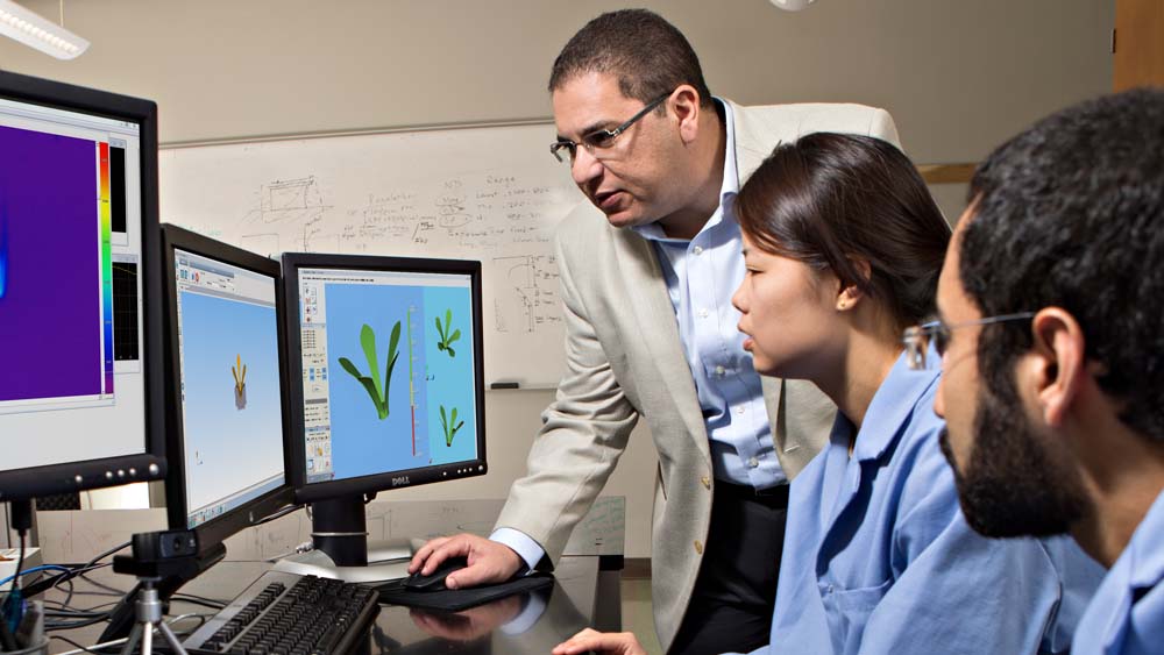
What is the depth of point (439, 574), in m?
1.261
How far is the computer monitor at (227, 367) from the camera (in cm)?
111.2
